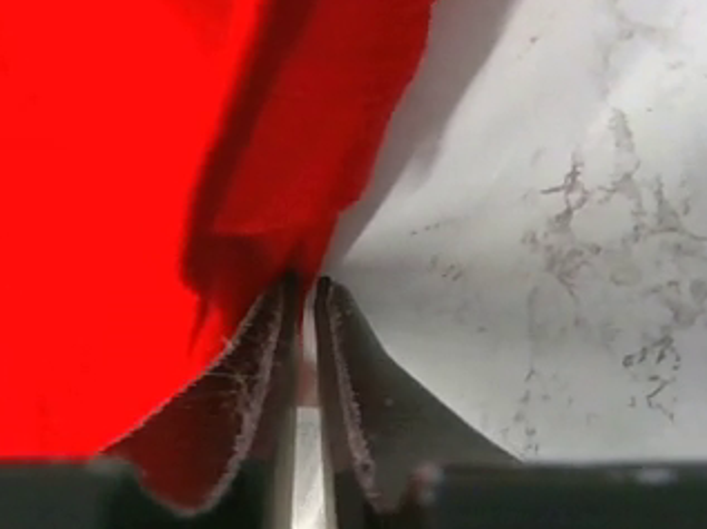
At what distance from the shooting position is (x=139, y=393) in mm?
175

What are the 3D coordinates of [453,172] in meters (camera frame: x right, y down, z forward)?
(0.016, -0.014, 0.136)

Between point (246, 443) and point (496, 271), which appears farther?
point (496, 271)

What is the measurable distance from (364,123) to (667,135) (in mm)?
44

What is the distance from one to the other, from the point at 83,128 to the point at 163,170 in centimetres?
1.8

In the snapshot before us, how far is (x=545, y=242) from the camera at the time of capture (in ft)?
0.44

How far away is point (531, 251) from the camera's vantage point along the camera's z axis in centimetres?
13.7

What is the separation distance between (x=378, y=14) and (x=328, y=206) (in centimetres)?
3.3

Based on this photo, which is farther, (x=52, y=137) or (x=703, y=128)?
(x=52, y=137)

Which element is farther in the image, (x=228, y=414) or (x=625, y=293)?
(x=625, y=293)

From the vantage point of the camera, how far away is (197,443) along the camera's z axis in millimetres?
84

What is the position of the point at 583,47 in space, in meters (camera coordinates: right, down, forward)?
(0.032, -0.030, 0.121)

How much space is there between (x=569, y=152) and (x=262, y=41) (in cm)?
4.8

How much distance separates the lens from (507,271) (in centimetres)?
13.9

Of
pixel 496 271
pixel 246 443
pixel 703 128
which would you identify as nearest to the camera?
pixel 246 443

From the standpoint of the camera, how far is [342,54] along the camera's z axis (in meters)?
0.13

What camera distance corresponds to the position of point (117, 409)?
180 mm

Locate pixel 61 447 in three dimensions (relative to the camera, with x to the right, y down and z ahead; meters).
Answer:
(-0.063, 0.039, 0.190)

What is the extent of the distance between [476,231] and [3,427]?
0.388ft

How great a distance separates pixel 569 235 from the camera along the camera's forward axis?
13.3 cm

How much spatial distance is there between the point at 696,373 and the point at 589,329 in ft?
0.06

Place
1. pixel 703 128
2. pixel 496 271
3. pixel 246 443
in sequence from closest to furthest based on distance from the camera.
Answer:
pixel 246 443 < pixel 703 128 < pixel 496 271

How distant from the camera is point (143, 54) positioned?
14.1 centimetres
